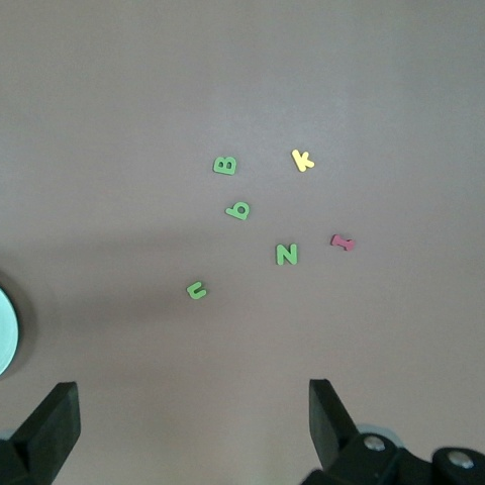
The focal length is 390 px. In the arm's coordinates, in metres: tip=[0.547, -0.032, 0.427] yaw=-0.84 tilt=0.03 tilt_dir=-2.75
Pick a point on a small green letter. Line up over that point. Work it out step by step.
Small green letter: at (291, 255)
Spot straight below the gripper: (213, 242)
Offset right in the picture ≈ 0.118 m
Offset up in the picture ≈ -0.021 m
Picture right, in the arm's axes = (cos(yaw), sin(yaw)) = (cos(-0.84), sin(-0.84)) = (0.667, -0.745)
Picture up, in the arm's axes = (-sin(yaw), cos(yaw)) = (0.745, 0.667)
Move = offset right × picture right + offset up × picture up = 0.118 × (0.667, -0.745) + (-0.021) × (0.745, 0.667) = (0.063, -0.102) m
Goal = tip + move = (0.547, -0.032) + (0.063, -0.102) = (0.610, -0.134) m
Distance to move = √(0.063² + (-0.102)²) = 0.120 m
Lined up before moving (within 0.02 m)? 0.120 ≥ 0.02, so no
